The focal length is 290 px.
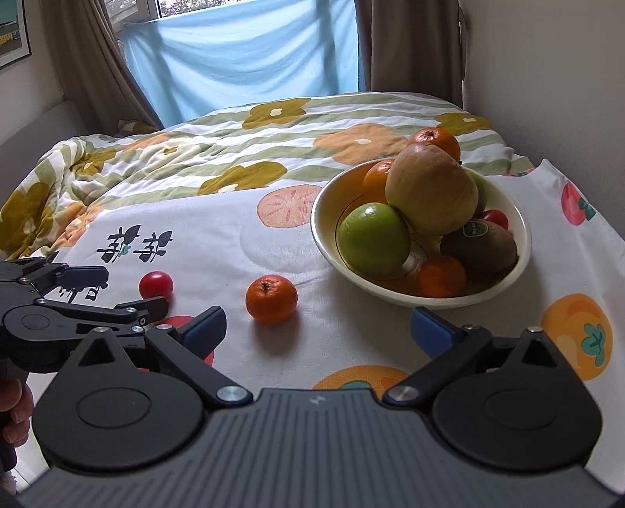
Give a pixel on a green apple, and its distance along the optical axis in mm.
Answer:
(373, 240), 204 mm

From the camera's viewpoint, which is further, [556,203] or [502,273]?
[556,203]

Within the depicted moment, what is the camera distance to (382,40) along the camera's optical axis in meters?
1.11

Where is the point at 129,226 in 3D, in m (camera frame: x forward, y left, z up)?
(0.345, 0.259, 0.021)

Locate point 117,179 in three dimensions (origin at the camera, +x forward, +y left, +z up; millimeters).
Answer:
(911, 761, 236)

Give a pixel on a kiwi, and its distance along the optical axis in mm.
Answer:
[483,248], 192 mm

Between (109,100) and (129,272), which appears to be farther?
(109,100)

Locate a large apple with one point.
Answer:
(432, 194)

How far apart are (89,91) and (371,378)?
6.350 feet

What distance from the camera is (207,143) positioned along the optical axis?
1.00 metres

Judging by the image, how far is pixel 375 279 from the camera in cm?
21.6

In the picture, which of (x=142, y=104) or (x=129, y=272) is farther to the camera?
(x=142, y=104)

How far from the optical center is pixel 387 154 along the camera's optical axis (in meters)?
0.76

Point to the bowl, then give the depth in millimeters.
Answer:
(324, 238), 233 millimeters

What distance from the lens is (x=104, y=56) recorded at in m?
1.03

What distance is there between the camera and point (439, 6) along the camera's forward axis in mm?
946

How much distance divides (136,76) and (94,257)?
5.159ft

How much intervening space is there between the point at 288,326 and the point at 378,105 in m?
1.04

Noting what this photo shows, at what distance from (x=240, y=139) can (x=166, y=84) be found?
2.840 ft

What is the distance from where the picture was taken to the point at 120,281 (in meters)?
0.27

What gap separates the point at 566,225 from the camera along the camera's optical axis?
0.24 metres

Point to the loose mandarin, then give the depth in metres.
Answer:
[270,298], 0.202 metres
